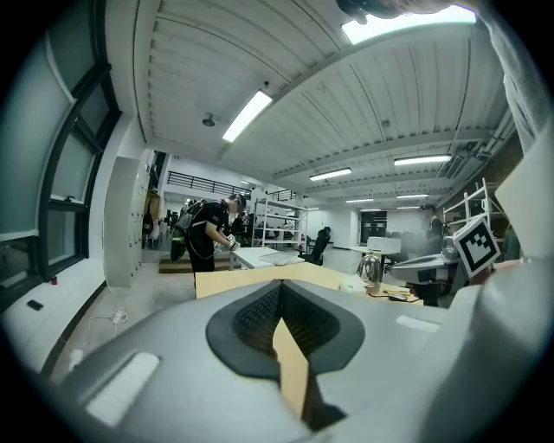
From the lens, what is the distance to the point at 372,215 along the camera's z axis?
16.545ft

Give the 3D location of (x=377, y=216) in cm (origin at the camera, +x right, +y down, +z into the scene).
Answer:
(435.3, -6.3, 491.7)

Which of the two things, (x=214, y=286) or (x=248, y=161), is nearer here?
(x=214, y=286)

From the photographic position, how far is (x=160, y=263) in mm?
2027

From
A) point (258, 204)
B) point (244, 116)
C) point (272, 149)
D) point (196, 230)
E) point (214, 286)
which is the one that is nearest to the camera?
point (214, 286)

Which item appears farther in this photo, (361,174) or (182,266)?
(361,174)

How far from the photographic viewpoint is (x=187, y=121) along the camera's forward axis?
178.0 centimetres

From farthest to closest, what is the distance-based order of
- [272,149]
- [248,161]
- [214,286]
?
[248,161] → [272,149] → [214,286]

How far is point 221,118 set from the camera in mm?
1816

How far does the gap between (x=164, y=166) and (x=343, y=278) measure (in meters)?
7.957

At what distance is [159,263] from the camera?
2.024 metres

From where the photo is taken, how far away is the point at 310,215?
6215mm

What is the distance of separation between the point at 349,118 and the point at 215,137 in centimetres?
255.4

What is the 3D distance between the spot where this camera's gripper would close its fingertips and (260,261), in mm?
1097

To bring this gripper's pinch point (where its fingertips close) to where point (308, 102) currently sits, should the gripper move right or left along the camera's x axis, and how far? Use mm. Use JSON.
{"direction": "right", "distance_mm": 424}

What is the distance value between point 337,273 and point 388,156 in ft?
10.678

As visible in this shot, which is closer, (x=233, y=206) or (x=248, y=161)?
(x=233, y=206)

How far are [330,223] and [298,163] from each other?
11.481ft

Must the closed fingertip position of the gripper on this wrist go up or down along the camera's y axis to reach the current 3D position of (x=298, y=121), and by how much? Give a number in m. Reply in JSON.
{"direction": "up", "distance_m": 1.685}

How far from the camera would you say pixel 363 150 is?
2264 millimetres

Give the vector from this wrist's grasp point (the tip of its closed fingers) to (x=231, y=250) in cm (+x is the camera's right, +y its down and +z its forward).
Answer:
(-56.7, 33.3, 137.2)

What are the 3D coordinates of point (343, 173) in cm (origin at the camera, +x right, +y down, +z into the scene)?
(157.1, -108.8, 289.0)

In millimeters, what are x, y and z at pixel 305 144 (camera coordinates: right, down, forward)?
(563, -1569, 2511)

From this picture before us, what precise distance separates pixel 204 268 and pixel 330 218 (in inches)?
218.52

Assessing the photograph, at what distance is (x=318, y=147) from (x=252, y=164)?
6.414 feet

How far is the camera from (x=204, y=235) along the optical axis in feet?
4.272

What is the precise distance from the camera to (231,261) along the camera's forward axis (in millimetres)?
1590
